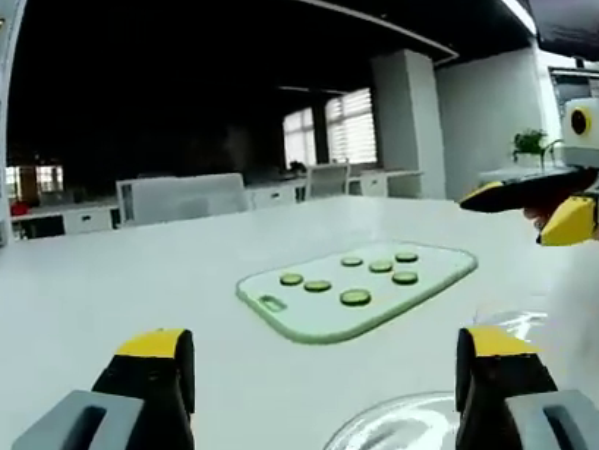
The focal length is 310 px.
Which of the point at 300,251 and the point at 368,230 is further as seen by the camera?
the point at 368,230

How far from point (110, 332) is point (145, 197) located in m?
0.856

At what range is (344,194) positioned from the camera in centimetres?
290.8

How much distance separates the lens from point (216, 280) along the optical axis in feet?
1.372

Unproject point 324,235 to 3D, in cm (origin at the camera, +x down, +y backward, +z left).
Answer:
(2.2, -64.3, -5.1)

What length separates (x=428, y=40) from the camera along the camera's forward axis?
11.722 ft

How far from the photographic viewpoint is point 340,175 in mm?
2832

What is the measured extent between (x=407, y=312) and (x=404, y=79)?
15.256 ft

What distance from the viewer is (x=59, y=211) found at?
1849 mm

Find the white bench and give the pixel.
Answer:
(65, 323)

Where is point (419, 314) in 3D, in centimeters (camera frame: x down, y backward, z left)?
(8.7, -26.7, -11.0)

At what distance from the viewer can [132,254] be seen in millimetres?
580

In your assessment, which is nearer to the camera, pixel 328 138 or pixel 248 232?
pixel 248 232

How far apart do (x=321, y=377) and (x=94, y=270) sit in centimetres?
46.5

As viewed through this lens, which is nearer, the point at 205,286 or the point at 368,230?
the point at 205,286

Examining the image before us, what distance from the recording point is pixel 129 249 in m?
0.623

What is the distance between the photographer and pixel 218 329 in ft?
0.918

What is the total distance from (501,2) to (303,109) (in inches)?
142.73
